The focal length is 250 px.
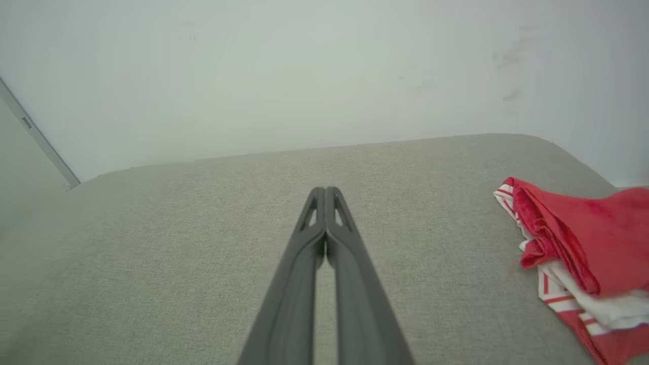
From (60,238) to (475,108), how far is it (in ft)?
2.916

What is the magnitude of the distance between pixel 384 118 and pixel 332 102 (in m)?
0.143

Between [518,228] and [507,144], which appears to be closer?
[518,228]

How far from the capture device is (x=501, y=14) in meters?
0.502

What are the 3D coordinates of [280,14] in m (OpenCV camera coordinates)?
(-0.100, -0.377, 0.558)

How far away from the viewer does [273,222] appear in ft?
1.123

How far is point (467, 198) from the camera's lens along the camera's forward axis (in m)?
0.325

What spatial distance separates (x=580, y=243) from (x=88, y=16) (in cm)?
104.3

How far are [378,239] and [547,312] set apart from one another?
0.534 feet

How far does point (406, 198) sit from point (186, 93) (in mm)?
659

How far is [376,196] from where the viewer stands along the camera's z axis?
1.174ft

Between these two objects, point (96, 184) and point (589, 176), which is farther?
point (96, 184)

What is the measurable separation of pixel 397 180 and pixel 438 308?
199mm

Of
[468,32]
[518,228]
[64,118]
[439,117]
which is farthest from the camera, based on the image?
[64,118]

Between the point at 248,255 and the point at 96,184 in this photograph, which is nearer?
the point at 248,255

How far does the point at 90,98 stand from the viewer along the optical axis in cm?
73.5

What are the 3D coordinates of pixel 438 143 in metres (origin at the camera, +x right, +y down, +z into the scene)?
(0.216, -0.068, 0.466)

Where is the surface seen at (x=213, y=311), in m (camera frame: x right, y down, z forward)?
(-0.113, 0.135, 0.251)

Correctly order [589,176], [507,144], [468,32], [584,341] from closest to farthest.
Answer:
[584,341] → [589,176] → [507,144] → [468,32]

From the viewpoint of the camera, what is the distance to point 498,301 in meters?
0.219

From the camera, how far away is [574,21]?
48.3 cm

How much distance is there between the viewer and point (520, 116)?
59.8cm

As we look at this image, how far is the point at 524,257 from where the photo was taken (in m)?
0.231
